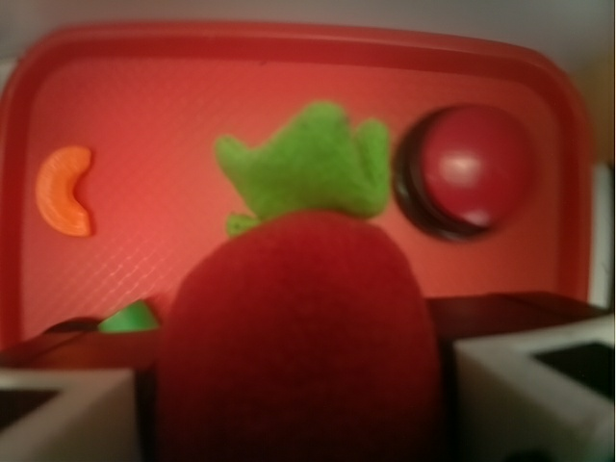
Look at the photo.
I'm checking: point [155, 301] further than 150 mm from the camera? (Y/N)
Y
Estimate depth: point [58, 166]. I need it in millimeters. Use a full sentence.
Point [58, 166] lies at roughly 195 mm from the camera.
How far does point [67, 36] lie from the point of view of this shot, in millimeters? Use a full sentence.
Point [67, 36] sits 197 mm from the camera.
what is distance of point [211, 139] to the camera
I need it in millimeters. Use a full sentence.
The range from the camera to point [211, 139] is 209 mm.
